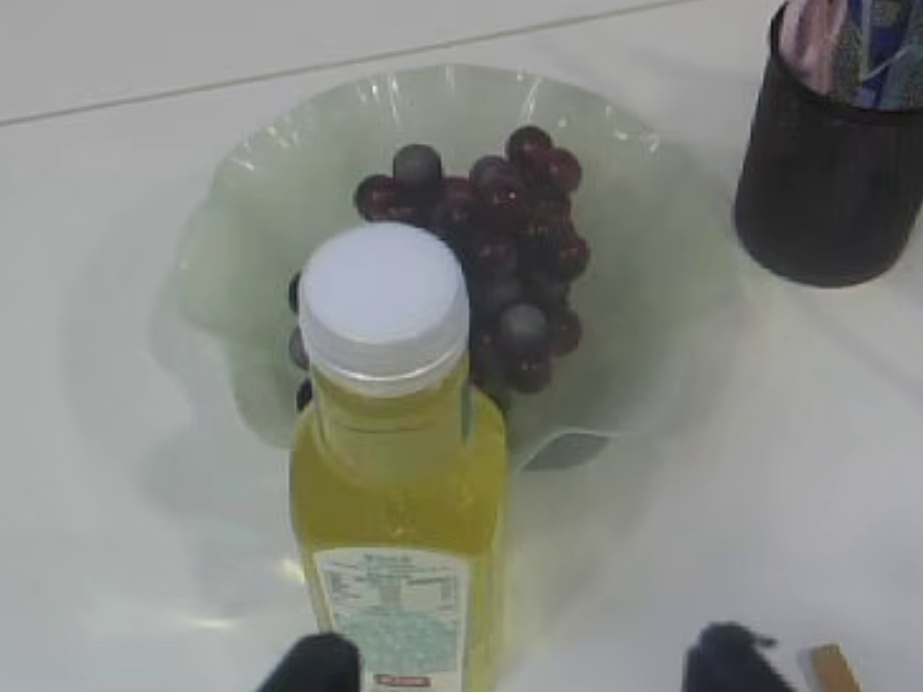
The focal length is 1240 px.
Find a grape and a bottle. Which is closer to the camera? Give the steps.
Grape: pixel (528, 140), depth: about 47.6 cm
Bottle: pixel (399, 467), depth: about 32.4 cm
Comparison: 32.4 < 47.6
Closer: bottle
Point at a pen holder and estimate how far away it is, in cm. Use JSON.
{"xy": [838, 176], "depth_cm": 50.9}
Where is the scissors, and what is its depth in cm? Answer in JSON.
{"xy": [815, 13], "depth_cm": 51.4}
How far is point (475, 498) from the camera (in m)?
0.338
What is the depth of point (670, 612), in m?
0.465
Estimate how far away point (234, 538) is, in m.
0.480
